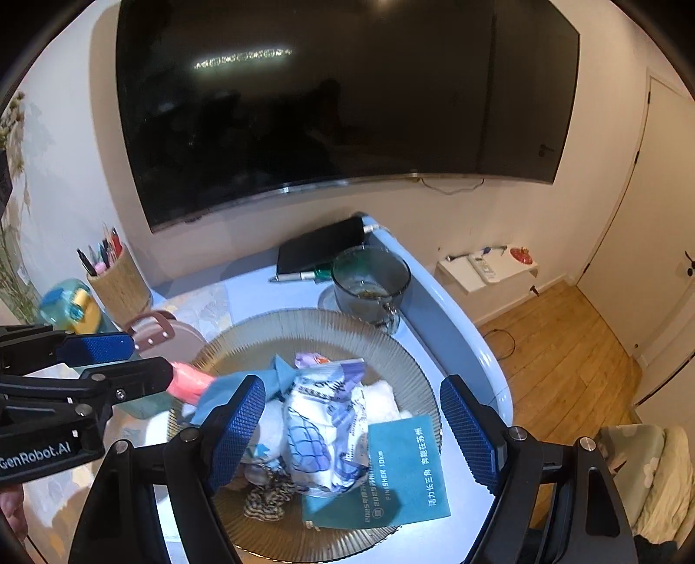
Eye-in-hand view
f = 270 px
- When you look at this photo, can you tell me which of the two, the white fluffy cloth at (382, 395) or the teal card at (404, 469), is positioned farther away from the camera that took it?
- Of the two, the white fluffy cloth at (382, 395) and the teal card at (404, 469), the farther is the white fluffy cloth.
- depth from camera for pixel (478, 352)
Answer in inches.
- The z-distance from the camera to pixel (478, 352) is 11.1 inches.
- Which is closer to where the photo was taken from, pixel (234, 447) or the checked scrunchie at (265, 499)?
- In the comparison between pixel (234, 447) and the checked scrunchie at (265, 499), the closer to the camera is pixel (234, 447).
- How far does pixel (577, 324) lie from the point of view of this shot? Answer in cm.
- The z-distance from the camera to pixel (577, 324) is 117.3 centimeters.
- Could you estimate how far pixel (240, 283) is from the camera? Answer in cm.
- Pixel (240, 283) lies at roughly 44.1 centimeters from the camera.
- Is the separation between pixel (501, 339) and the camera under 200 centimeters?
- Yes.
